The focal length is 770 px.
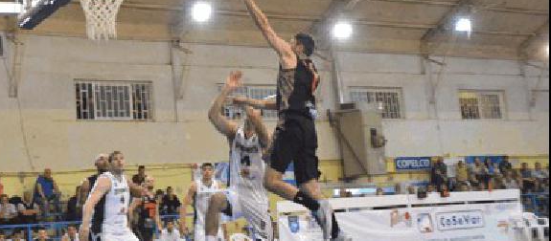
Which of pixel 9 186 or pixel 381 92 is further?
pixel 381 92

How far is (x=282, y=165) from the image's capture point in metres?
7.78

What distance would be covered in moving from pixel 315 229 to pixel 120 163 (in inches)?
326

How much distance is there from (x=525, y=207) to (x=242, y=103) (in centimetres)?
1630

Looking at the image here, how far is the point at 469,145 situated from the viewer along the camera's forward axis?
25.1 m

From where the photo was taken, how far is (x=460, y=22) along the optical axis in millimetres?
23965

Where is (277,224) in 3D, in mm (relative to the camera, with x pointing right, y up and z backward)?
(31, -2225, -16771)

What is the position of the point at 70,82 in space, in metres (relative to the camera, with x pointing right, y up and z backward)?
(-4.86, 0.89, -17.94)

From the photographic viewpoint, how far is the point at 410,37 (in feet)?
79.1

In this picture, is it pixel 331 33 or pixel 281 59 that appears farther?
pixel 331 33

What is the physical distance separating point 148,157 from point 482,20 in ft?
38.7

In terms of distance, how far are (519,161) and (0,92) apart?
55.8 feet

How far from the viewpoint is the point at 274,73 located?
2132cm

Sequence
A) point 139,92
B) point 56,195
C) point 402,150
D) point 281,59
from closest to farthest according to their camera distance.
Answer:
point 281,59
point 56,195
point 139,92
point 402,150

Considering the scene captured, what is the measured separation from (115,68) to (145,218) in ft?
20.7

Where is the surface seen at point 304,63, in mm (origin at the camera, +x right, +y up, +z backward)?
(282, 568, -7772)

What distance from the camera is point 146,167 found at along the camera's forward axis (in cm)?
1871

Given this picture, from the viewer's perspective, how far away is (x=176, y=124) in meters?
19.5

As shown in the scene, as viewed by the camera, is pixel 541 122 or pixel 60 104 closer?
pixel 60 104

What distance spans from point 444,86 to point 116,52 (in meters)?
11.0

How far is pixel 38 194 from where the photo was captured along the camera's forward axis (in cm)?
1625

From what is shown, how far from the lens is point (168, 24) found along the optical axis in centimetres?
1960

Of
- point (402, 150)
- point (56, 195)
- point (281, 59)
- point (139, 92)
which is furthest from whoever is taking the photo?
point (402, 150)
